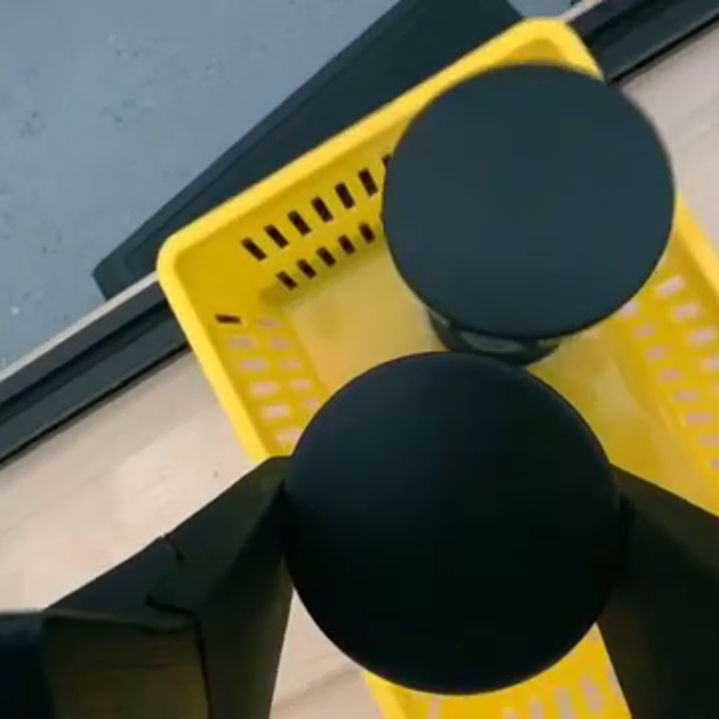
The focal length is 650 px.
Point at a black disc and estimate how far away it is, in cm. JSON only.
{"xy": [530, 178], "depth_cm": 9.8}
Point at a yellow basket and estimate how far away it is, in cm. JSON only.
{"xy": [298, 310], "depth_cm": 20.2}
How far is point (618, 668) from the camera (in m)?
0.089
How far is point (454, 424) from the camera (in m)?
0.088
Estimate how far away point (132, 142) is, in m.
1.049
